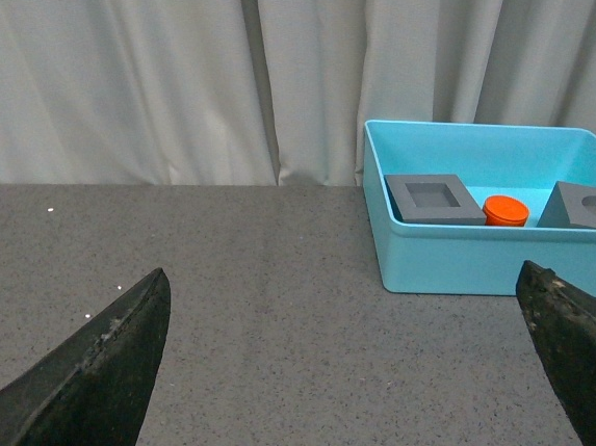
Which direction, left or right, aligns the end effector with the square-recess gray cube at [432, 199]?
Right, judging by the image.
Which way is the blue box at [492, 256] from the gripper, left or right?
The answer is right.
